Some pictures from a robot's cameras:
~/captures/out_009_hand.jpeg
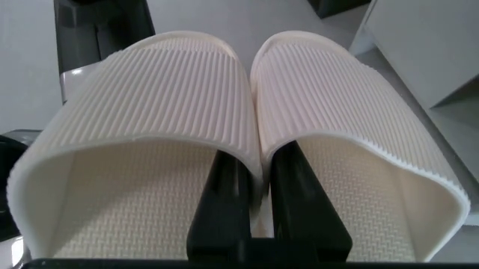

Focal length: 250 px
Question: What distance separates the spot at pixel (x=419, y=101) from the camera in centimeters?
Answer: about 57.5 cm

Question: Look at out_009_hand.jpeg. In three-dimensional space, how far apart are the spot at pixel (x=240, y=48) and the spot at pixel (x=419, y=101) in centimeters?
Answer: about 59.0 cm

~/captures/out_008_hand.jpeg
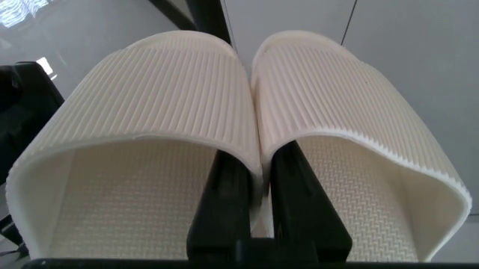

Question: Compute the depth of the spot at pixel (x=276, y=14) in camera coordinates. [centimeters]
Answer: about 41.6 cm

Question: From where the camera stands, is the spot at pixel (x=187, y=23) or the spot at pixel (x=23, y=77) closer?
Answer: the spot at pixel (x=23, y=77)

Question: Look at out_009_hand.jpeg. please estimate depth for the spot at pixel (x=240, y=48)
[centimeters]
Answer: about 90.9 cm

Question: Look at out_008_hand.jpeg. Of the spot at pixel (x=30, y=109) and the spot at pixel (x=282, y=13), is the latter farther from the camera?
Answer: yes

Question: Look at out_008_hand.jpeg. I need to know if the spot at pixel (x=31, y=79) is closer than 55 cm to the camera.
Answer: yes

